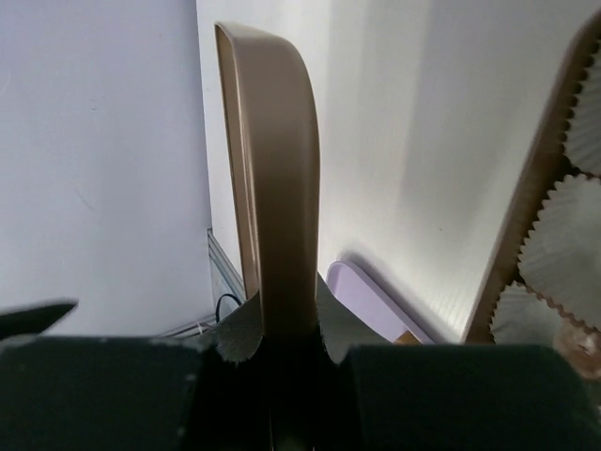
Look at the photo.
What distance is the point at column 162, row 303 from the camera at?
Looks like 34.4 in.
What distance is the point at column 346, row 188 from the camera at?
Looks like 13.1 in.
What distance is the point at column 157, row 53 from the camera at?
Looks like 22.6 in.
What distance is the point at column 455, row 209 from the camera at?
Looks like 9.4 in.
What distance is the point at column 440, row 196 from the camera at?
Looks like 9.6 in.
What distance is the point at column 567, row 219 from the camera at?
Looks like 6.7 in.
